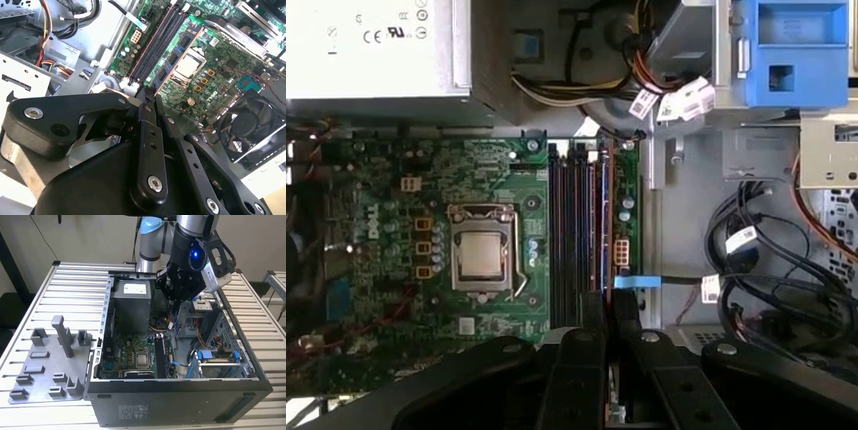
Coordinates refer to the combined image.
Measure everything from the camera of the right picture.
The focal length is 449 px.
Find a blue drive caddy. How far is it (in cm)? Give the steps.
Position in the image: (792, 11)
Edges: (736, 6), (847, 8)
Apparent span = sqrt((847 - 736)^2 + (8 - 6)^2) = 111 px
Physical span: about 4.4 cm
Depth = focal length * physical span / apparent span = 449 * 4.4 / 111 = 17.8 cm
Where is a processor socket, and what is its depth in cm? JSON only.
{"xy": [482, 254], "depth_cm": 33.7}
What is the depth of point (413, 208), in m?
0.34
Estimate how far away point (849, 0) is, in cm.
19.0
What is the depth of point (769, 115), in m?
0.20
